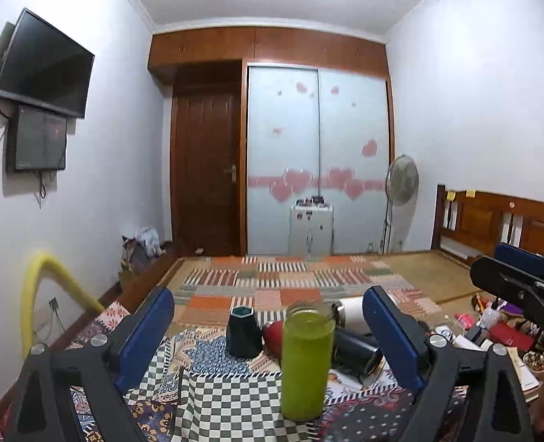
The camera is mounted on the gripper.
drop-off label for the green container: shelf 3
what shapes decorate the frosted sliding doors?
they have pink hearts on them.
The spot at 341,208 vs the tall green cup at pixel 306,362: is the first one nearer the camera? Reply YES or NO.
NO.
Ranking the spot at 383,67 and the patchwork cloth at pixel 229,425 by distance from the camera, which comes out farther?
The spot at 383,67.
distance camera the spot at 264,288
1.1 m.
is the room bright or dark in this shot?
it's bright, with the white walls well lit.
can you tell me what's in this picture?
a robot gripper's fingers reach into a bedroom-like room with a green cylindrical container and some dark cups on patterned cloths, with a wardrobe, a door, a fan and wall-mounted screens behind.
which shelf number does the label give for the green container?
the label says shelf 3.
